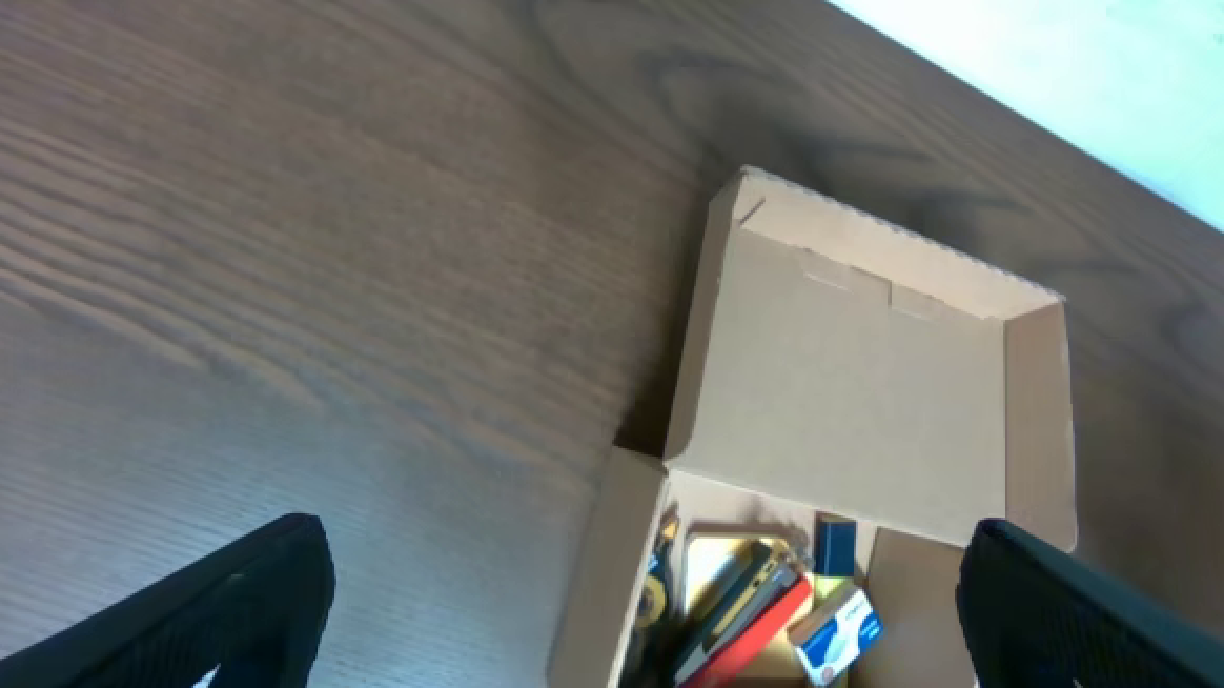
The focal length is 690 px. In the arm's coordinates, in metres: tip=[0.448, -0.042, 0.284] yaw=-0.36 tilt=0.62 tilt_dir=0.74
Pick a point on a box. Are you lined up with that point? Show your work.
Box: pixel (871, 405)
Where the gripper would land if lowered vertically: (471, 416)
Offset right in the picture ≈ 0.189 m
Offset up in the picture ≈ 0.010 m
Picture right, in the arm's axes = (cos(yaw), sin(yaw)) = (cos(-0.36), sin(-0.36)) = (0.936, -0.352)
Picture up, in the arm's axes = (-sin(yaw), cos(yaw)) = (0.352, 0.936)
Move = offset right × picture right + offset up × picture up = 0.189 × (0.936, -0.352) + 0.010 × (0.352, 0.936) = (0.180, -0.057) m
New position = tip + move = (0.448, -0.042) + (0.180, -0.057) = (0.628, -0.099) m
Length of the move = √(0.180² + (-0.057)²) = 0.189 m
Lined up (within 0.02 m)? 0.189 ≥ 0.02, so no
